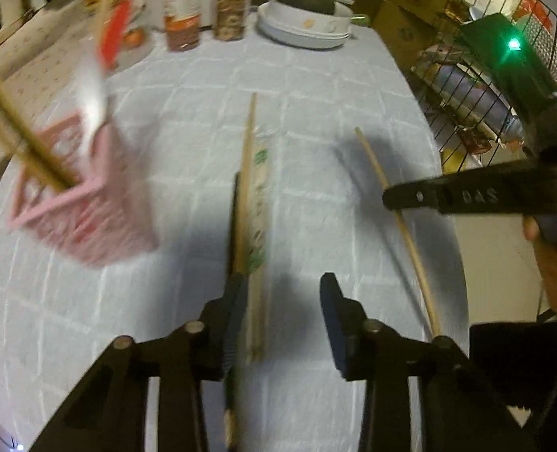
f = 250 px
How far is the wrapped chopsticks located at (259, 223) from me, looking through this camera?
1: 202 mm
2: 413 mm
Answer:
1
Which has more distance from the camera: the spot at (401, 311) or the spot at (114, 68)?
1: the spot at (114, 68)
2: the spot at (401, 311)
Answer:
1
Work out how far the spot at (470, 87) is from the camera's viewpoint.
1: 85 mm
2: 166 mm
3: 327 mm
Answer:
3
